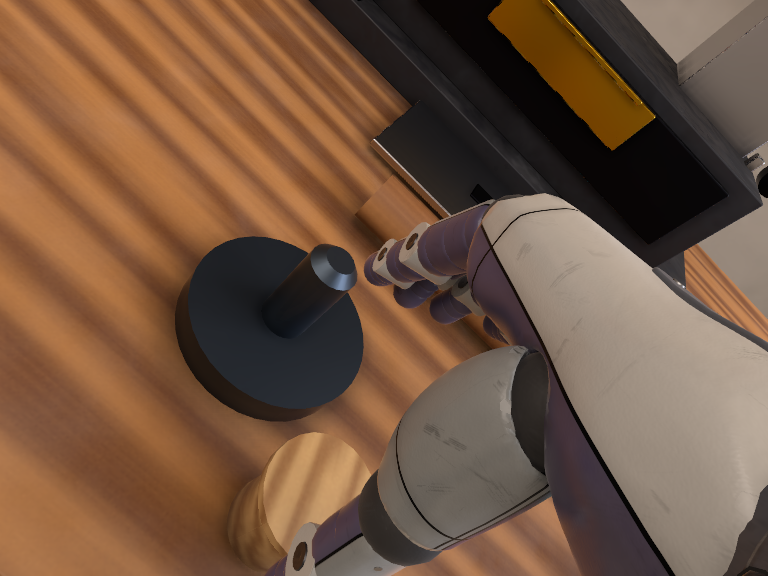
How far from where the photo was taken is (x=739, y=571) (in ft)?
0.20

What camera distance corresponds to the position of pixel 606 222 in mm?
609

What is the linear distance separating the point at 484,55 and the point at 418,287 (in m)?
0.42

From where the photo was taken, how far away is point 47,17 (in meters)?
0.35

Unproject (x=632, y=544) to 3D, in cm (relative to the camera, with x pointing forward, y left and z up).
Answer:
(6.9, -3.1, -3.2)

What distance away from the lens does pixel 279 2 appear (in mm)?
533

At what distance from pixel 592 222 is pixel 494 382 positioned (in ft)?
0.16

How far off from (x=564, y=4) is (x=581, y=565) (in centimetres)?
54.6

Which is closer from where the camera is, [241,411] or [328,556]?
[328,556]

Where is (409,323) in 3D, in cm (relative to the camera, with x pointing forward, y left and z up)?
(40.9, -1.9, -2.6)

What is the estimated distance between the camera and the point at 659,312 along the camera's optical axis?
0.292 ft

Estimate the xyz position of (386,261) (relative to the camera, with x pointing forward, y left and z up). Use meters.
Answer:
(0.201, -0.001, 0.010)

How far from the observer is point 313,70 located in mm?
507

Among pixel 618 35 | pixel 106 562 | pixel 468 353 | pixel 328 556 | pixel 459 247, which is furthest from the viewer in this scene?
pixel 618 35

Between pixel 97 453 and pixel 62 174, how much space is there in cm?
15.5

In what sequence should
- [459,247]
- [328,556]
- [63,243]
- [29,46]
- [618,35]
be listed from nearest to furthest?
1. [328,556]
2. [459,247]
3. [63,243]
4. [29,46]
5. [618,35]

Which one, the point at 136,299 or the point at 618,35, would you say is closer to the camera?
the point at 136,299

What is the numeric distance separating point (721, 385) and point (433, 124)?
20.75 inches

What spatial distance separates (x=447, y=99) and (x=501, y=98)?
0.197ft

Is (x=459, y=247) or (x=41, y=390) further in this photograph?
(x=41, y=390)

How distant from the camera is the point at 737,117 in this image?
0.59 metres

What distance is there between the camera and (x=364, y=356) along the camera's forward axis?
365mm

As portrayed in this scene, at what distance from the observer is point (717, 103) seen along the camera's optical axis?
595 mm
